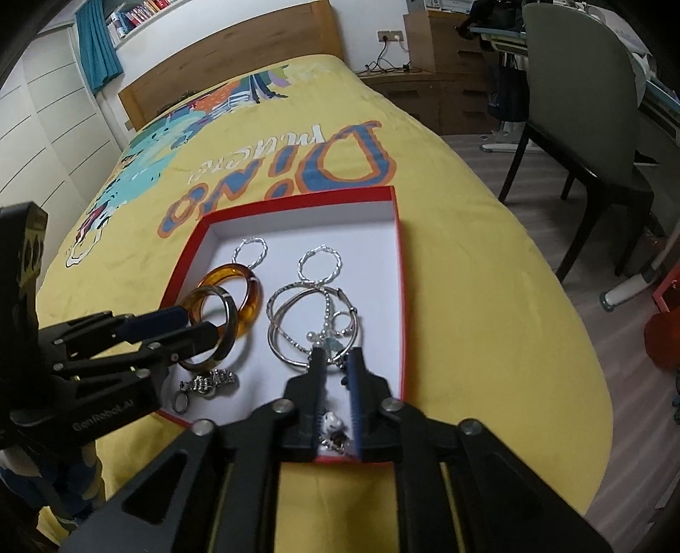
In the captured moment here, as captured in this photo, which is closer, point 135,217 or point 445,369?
point 445,369

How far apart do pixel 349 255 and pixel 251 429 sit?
6.97 inches

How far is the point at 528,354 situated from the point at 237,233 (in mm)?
295

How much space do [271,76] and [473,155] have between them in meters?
1.141

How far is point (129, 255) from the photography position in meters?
0.321

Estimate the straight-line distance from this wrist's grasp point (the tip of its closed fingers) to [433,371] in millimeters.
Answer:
69

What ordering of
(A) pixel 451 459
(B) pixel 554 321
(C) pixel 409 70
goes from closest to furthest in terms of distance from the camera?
(A) pixel 451 459
(B) pixel 554 321
(C) pixel 409 70

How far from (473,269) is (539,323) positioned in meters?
0.072

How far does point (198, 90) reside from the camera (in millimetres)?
1164

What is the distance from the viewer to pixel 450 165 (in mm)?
308

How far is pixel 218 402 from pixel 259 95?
1.197 metres

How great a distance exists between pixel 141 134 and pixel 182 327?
169.6 cm

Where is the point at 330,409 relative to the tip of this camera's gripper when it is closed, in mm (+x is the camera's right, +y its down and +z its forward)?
(-5, 42, 26)

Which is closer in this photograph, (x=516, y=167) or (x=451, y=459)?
(x=451, y=459)

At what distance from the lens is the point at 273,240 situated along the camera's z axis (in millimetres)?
256

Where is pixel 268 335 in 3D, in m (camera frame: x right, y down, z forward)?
(-0.053, 0.038, 0.196)

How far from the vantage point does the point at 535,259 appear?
199 millimetres

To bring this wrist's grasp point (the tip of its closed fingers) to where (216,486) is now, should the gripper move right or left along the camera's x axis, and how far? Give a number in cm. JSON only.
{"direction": "left", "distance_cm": 3.5}

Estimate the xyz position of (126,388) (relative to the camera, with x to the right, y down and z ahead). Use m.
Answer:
(-0.086, 0.041, 0.074)

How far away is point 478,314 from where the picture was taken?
17.1 cm

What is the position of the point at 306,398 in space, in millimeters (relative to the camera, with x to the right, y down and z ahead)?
(-11, 39, 86)

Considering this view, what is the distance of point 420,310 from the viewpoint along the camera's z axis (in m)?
0.182

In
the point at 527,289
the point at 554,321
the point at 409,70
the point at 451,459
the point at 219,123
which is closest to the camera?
the point at 451,459

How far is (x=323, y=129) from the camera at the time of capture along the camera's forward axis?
16.78 inches

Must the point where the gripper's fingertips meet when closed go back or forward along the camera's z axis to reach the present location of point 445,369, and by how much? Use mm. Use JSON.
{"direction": "forward", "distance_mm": 24}

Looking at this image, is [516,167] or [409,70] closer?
[516,167]

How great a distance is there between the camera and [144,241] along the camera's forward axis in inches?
12.98
